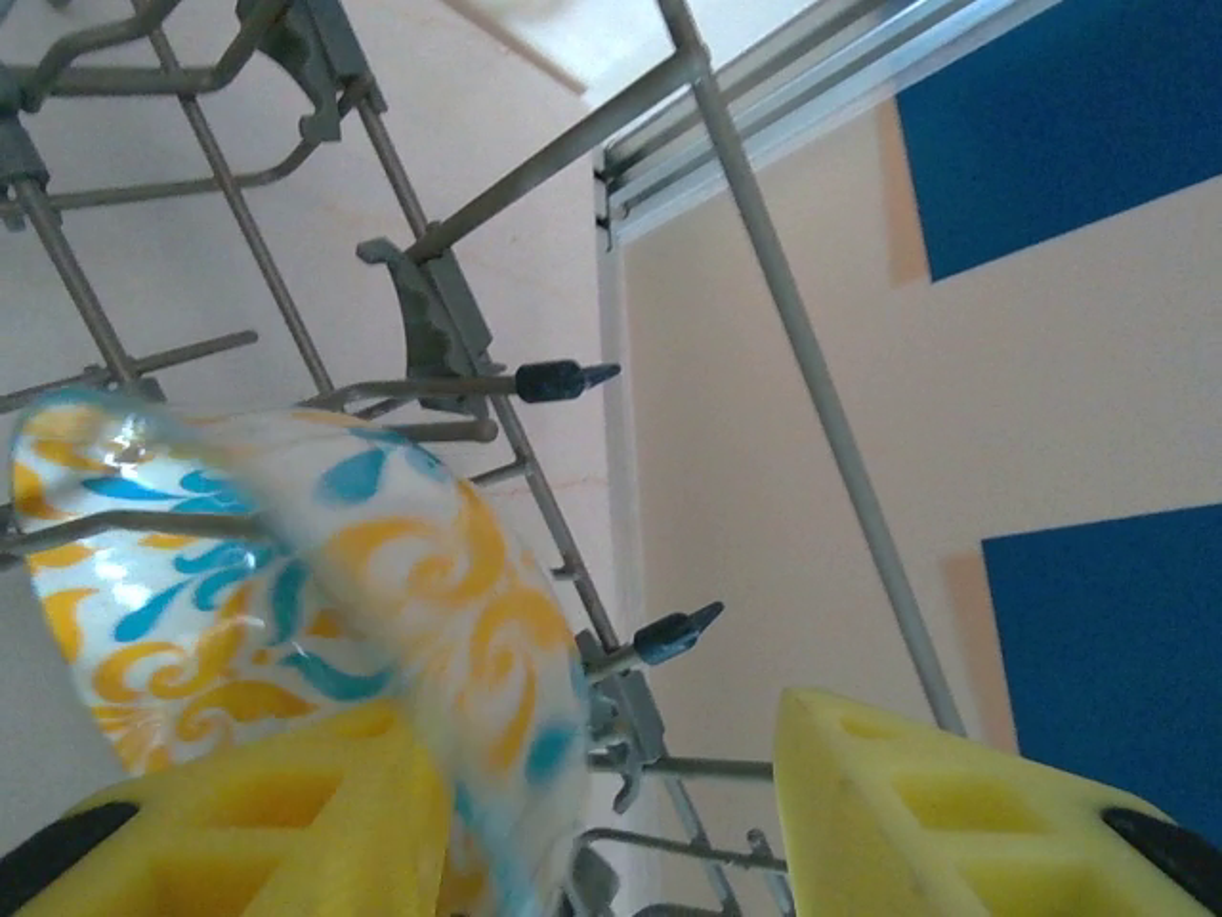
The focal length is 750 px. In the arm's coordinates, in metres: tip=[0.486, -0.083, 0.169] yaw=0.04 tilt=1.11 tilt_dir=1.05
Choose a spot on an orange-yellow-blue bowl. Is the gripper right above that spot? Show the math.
Orange-yellow-blue bowl: at (289, 612)
Where the gripper would land: (561, 729)
Gap right in the picture ~ -0.003 m
Gap up in the picture ~ 0.025 m
Picture right, in the arm's axes = (cos(yaw), sin(yaw)) = (cos(0.04), sin(0.04)) = (0.999, 0.040)
Picture up, in the arm's axes = (-sin(yaw), cos(yaw)) = (-0.040, 0.999)
Move = gap right * picture right + gap up * picture up = -0.003 * (0.999, 0.040) + 0.025 * (-0.040, 0.999) = (-0.004, 0.025) m
New position = tip + move = (0.486, -0.083) + (-0.004, 0.025) = (0.482, -0.058) m
Length of the move = sqrt((-0.004)**2 + 0.025**2) = 0.025 m
Lined up (within 0.02 m)? 0.025 >= 0.02, so no
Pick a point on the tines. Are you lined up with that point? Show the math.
Tines: at (575, 375)
Where the gripper would land: (561, 729)
Gap right in the picture ~ 0.022 m
Gap up in the picture ~ 0.071 m
Picture right, in the arm's axes = (cos(yaw), sin(yaw)) = (cos(0.04), sin(0.04)) = (0.999, 0.040)
Picture up, in the arm's axes = (-sin(yaw), cos(yaw)) = (-0.040, 0.999)
Move = gap right * picture right + gap up * picture up = 0.022 * (0.999, 0.040) + 0.071 * (-0.040, 0.999) = (0.019, 0.072) m
New position = tip + move = (0.486, -0.083) + (0.019, 0.072) = (0.505, -0.011) m
Length of the move = sqrt(0.019**2 + 0.072**2) = 0.074 m
Lined up (within 0.02 m)? 0.074 >= 0.02, so no
